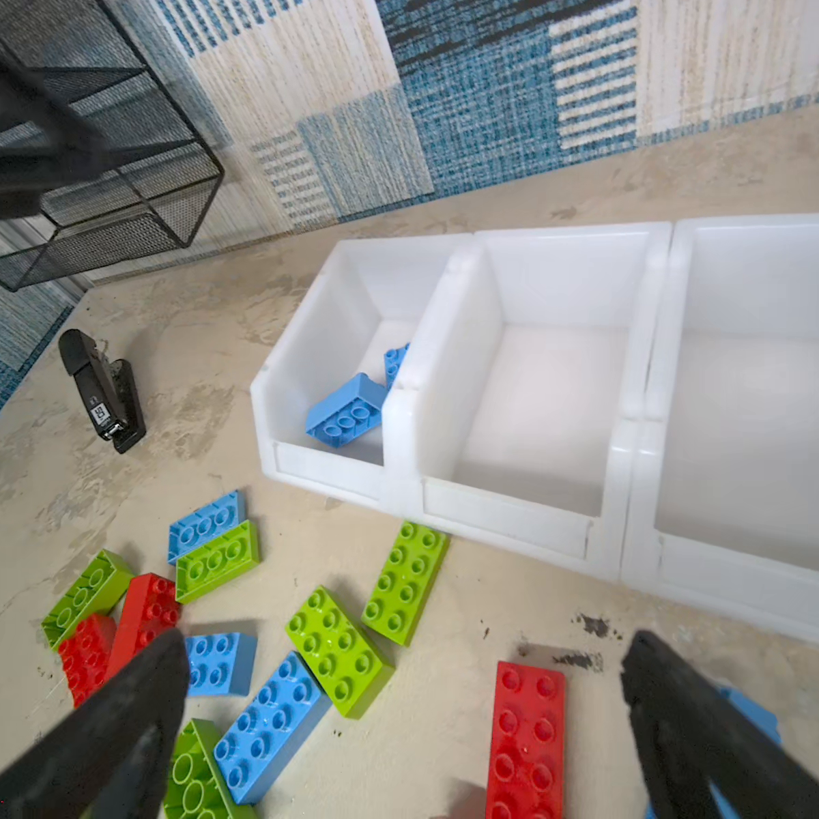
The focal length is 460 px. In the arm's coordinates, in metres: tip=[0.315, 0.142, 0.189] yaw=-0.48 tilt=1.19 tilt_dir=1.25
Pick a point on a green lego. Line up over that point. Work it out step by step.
Green lego: at (349, 663)
Spot straight below the gripper: (531, 745)
Offset right in the picture: about -0.093 m
Offset up in the picture: about 0.040 m
Picture right, in the arm's axes = (cos(yaw), sin(yaw)) = (cos(-0.48), sin(-0.48)) = (0.887, -0.462)
Picture up, in the arm's axes = (-sin(yaw), cos(yaw)) = (0.462, 0.887)
Move = offset right * picture right + offset up * picture up = -0.093 * (0.887, -0.462) + 0.040 * (0.462, 0.887) = (-0.064, 0.078) m
Goal = tip + move = (0.315, 0.142) + (-0.064, 0.078) = (0.251, 0.220) m
Distance to move = sqrt((-0.064)^2 + 0.078^2) = 0.101 m
Already lined up (within 0.02 m)? 0.101 >= 0.02, so no
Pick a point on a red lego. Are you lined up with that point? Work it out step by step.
Red lego: at (526, 769)
Spot straight below the gripper: (531, 745)
Offset right in the picture: about -0.004 m
Offset up in the picture: about -0.008 m
Picture right, in the arm's axes = (cos(yaw), sin(yaw)) = (cos(-0.48), sin(-0.48)) = (0.887, -0.462)
Picture up, in the arm's axes = (-sin(yaw), cos(yaw)) = (0.462, 0.887)
Move = offset right * picture right + offset up * picture up = -0.004 * (0.887, -0.462) + (-0.008) * (0.462, 0.887) = (-0.007, -0.005) m
Goal = tip + move = (0.315, 0.142) + (-0.007, -0.005) = (0.308, 0.137) m
Distance to move = sqrt((-0.007)^2 + (-0.005)^2) = 0.009 m
Lined up (within 0.02 m)? 0.009 < 0.02, so yes
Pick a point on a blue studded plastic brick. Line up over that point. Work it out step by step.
Blue studded plastic brick: at (280, 718)
Spot straight below the gripper: (531, 745)
Offset right in the picture: about -0.132 m
Offset up in the picture: about 0.017 m
Picture right, in the arm's axes = (cos(yaw), sin(yaw)) = (cos(-0.48), sin(-0.48)) = (0.887, -0.462)
Picture up, in the arm's axes = (-sin(yaw), cos(yaw)) = (0.462, 0.887)
Move = offset right * picture right + offset up * picture up = -0.132 * (0.887, -0.462) + 0.017 * (0.462, 0.887) = (-0.109, 0.076) m
Goal = tip + move = (0.315, 0.142) + (-0.109, 0.076) = (0.206, 0.218) m
Distance to move = sqrt((-0.109)^2 + 0.076^2) = 0.133 m
Already lined up (within 0.02 m)? 0.133 >= 0.02, so no
